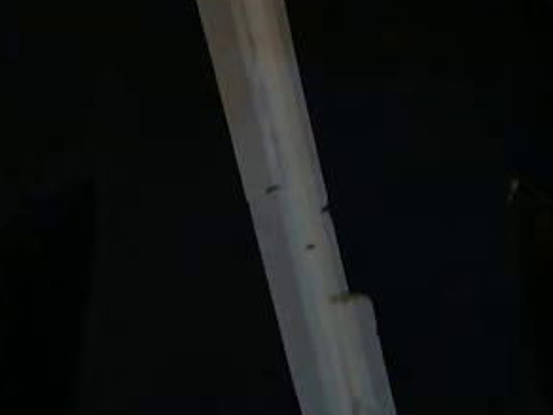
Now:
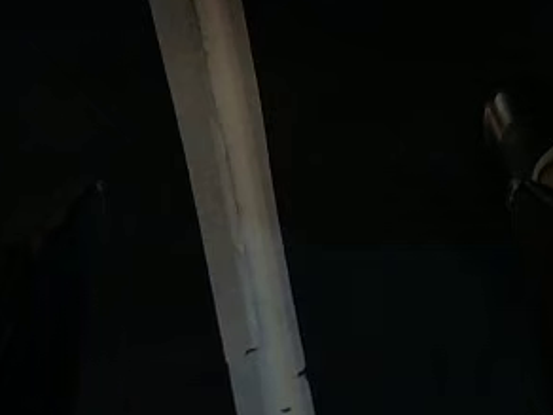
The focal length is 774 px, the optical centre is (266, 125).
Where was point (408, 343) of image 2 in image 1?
[434, 175]
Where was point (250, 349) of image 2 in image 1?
[271, 187]
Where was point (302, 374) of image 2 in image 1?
[325, 209]
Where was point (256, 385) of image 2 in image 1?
[279, 223]
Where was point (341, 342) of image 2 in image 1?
[365, 176]
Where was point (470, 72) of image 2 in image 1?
out of view
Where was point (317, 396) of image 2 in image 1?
[341, 232]
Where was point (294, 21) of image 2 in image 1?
out of view
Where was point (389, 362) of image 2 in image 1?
[415, 195]
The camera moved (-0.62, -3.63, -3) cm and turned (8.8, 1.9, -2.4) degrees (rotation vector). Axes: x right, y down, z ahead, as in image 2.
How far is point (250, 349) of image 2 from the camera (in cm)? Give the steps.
Same point in image 1: (271, 187)
Lens distortion: small
Corrected for the turn = (271, 187) rotated by (-8.8, -1.9, 2.4) degrees = (240, 309)
Shift in y = 309 - 349 = -40 px
Pixels from centre = 309 - 125 = 184 px
Depth = (focal length * move down - pixels from centre * move ahead) / shift = (774 * (-3.63) - 184 * (-3)) / (-40) = (-2809.62 - (-552)) / (-40) = -2257.62 / (-40) = 56.4 cm
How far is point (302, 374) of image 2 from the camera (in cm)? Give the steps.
Same point in image 1: (325, 209)
Lens distortion: small
Corrected for the turn = (325, 209) rotated by (-8.8, -1.9, 2.4) degrees = (294, 334)
Shift in y = 334 - 374 = -40 px
Pixels from centre = 334 - 125 = 209 px
Depth = (focal length * move down - pixels from centre * move ahead) / shift = (774 * (-3.63) - 209 * (-3)) / (-40) = (-2809.62 - (-627)) / (-40) = -2182.62 / (-40) = 54.6 cm
